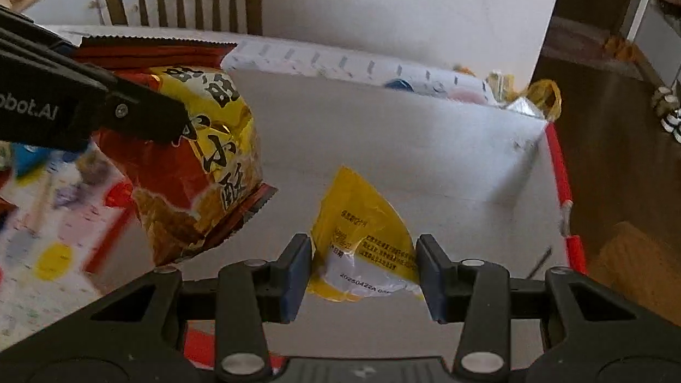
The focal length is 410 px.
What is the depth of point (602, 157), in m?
1.558
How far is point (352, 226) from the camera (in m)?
0.132
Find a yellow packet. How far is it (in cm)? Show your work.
Position in the image: (365, 241)
Edge pixels: (355, 171), (364, 298)
Size in pixels = √((364 − 355)² + (298 − 171)²) = 127 px
Physical size ≈ 4.4 cm
Depth = focal length × physical size ÷ size in pixels = 410 × 4.4 ÷ 127 = 14.2 cm
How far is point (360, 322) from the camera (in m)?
0.281
